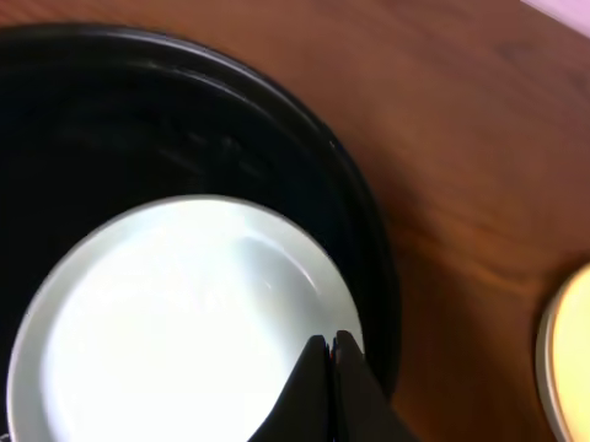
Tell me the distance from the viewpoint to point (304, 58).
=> 340 mm
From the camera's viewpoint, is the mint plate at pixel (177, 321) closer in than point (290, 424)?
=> no
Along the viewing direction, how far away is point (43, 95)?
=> 271 mm
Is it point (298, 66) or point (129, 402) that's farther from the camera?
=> point (298, 66)
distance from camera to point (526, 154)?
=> 362 mm
